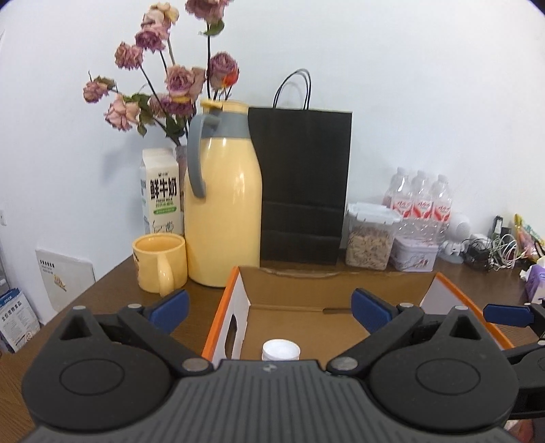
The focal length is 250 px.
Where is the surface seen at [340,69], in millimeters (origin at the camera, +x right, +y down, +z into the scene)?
(174, -395, 531)

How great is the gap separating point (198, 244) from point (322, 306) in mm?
224

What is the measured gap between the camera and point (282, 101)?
566 mm

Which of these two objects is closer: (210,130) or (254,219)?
(210,130)

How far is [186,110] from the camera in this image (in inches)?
16.69

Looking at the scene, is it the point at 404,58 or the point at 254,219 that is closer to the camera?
the point at 254,219

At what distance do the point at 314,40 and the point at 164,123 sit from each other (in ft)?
1.404

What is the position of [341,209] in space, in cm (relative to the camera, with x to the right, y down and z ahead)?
(14.6, -3.7, 51.4)

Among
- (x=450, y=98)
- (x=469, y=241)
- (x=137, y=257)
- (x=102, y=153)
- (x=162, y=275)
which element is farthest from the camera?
(x=102, y=153)

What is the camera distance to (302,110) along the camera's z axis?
478 mm

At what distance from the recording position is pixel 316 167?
1.642ft

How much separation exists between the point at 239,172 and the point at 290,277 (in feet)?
0.587

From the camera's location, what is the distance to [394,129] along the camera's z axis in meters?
0.560

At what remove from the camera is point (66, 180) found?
0.684 m

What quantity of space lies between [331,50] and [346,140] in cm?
28.0

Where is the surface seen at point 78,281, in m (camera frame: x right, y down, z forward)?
(-0.768, 0.217, 0.789)

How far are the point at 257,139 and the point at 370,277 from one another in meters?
0.348

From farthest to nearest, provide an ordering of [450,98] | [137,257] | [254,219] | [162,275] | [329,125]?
[450,98], [329,125], [254,219], [137,257], [162,275]

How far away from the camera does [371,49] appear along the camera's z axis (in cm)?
50.2

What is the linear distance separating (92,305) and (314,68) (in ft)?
2.261

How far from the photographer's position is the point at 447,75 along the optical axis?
1.605ft

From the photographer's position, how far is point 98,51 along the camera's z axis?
0.548 meters

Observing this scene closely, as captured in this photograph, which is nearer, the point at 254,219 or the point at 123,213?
the point at 254,219
